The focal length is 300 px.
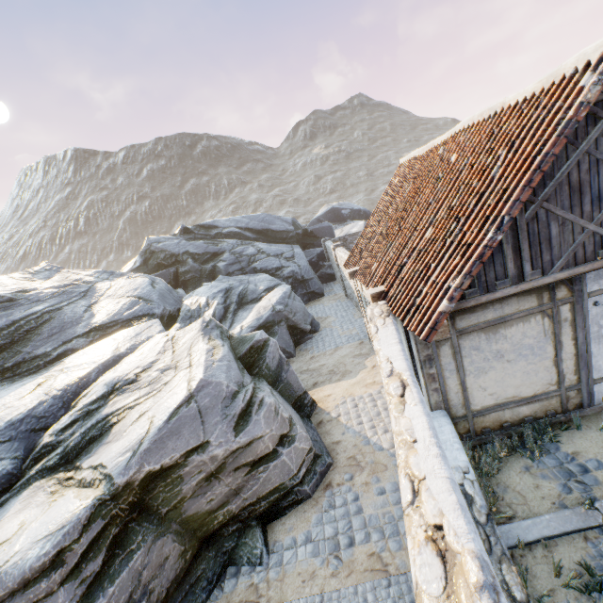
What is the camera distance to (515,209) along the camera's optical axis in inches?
156

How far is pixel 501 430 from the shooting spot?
19.5 ft

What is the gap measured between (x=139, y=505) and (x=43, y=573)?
1.19m

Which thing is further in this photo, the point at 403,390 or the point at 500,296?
the point at 500,296

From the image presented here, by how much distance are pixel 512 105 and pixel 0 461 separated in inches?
468

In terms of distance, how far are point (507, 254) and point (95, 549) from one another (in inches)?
288

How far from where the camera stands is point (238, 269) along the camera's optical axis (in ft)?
63.4

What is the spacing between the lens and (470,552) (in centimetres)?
179

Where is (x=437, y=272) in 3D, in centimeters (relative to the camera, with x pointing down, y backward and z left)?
(-47, -496, -224)

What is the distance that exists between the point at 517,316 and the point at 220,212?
78609mm

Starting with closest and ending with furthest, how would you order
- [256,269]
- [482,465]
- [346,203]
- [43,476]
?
[482,465]
[43,476]
[256,269]
[346,203]

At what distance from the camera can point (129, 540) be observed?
14.6 feet

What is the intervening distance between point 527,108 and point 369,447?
22.6 ft

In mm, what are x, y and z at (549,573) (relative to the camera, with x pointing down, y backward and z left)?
(3495, -3877, -3192)

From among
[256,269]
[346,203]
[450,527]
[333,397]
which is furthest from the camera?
[346,203]

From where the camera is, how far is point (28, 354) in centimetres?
1046

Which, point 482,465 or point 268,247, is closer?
point 482,465

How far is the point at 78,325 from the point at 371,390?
1133 centimetres

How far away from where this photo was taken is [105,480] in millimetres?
4602

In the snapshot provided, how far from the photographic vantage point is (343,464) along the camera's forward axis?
21.4 ft

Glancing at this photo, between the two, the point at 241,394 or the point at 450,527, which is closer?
the point at 450,527

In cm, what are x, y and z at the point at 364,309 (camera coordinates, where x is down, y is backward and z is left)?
(28, -1037, -215)

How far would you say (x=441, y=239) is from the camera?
5.34 metres
